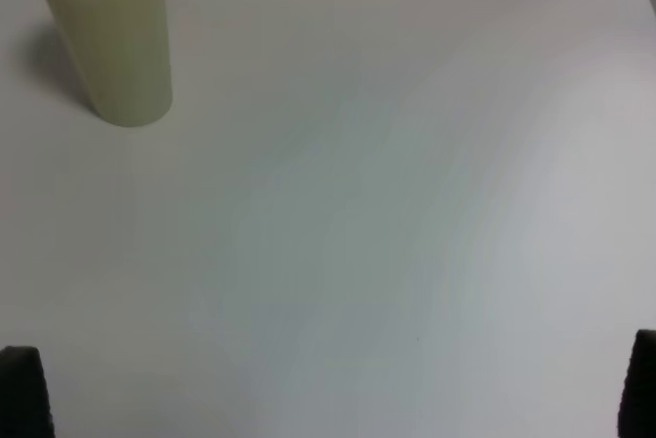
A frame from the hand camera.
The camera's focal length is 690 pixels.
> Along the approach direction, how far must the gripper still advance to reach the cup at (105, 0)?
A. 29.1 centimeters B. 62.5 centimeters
A
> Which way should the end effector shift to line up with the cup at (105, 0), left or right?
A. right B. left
B
